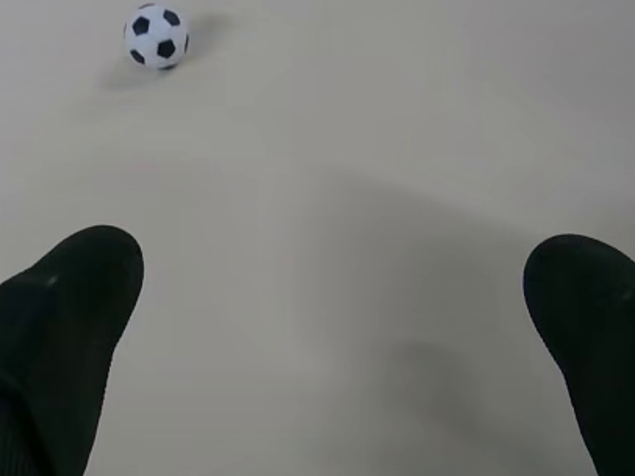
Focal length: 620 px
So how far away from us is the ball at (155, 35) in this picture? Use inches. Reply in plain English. Relative to the camera, the ball at (155, 35) sits at a depth of 9.6 inches.
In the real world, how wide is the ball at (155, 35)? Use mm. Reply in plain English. For the ball at (155, 35), the width is 27 millimeters.
